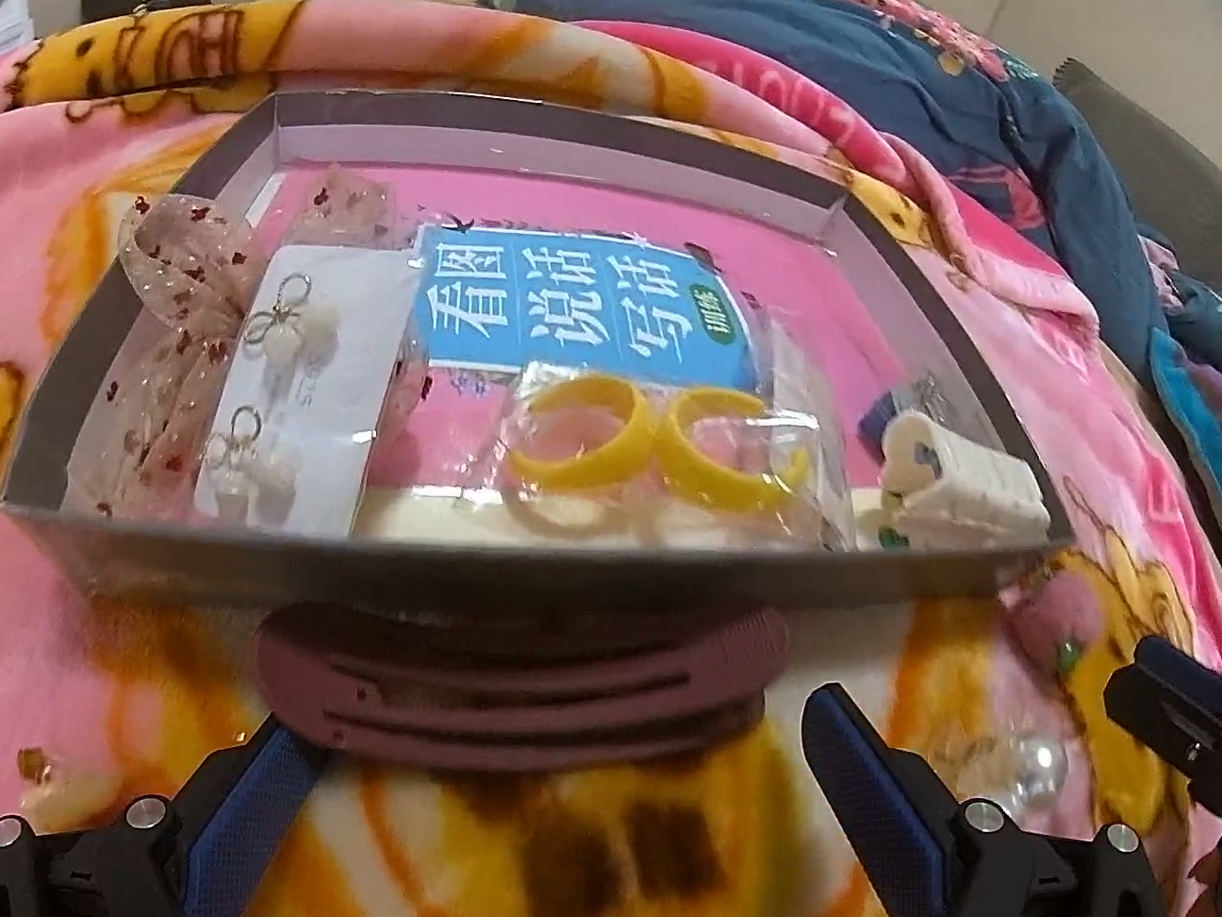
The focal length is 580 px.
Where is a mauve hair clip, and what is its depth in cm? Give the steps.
Pixel: (518, 689)
Edges: (522, 624), (522, 774)
Apparent size = 774 - 624 = 150 px
Actual size ≈ 3.1 cm
Distance from the camera = focal length · actual size / apparent size = 580 · 3.1 / 150 = 12.0 cm
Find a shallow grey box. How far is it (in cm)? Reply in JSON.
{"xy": [470, 575], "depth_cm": 10.1}
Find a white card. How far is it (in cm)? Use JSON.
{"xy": [301, 349], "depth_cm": 10.7}
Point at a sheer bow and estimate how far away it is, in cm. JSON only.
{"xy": [188, 274], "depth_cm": 12.0}
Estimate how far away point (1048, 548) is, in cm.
13.9
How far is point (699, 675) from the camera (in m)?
0.112
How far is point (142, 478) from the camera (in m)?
0.106
